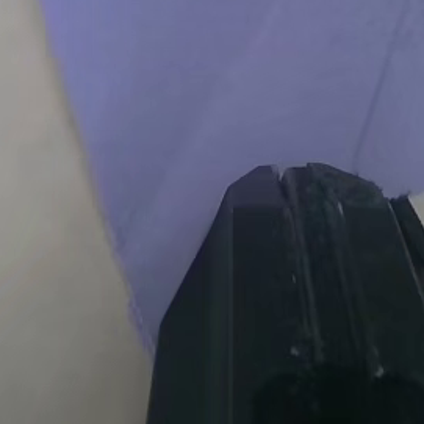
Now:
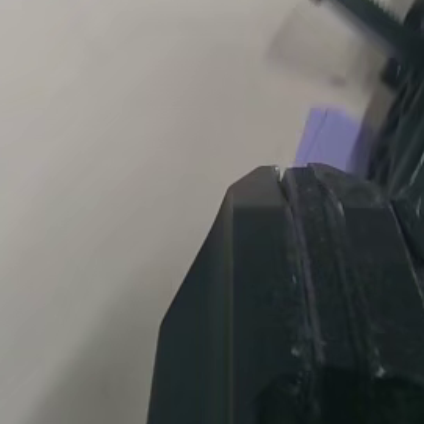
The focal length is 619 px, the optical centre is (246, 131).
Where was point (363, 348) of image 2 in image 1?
on the gripper
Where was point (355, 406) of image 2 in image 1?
on the gripper
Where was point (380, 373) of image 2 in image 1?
on the gripper
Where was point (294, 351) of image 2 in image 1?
on the gripper
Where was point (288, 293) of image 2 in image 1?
on the gripper
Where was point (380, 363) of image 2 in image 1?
on the gripper
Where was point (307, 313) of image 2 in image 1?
on the gripper
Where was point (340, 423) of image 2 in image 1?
on the gripper
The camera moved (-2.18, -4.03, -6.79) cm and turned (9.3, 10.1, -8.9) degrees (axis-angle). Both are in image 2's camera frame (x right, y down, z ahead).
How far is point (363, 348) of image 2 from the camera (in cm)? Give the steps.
Same point in image 1: it moves with the camera, so can't triangulate
Depth by eye ≈ 5.8 cm
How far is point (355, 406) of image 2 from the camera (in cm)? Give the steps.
Same point in image 1: it moves with the camera, so can't triangulate
Depth by eye ≈ 5.7 cm
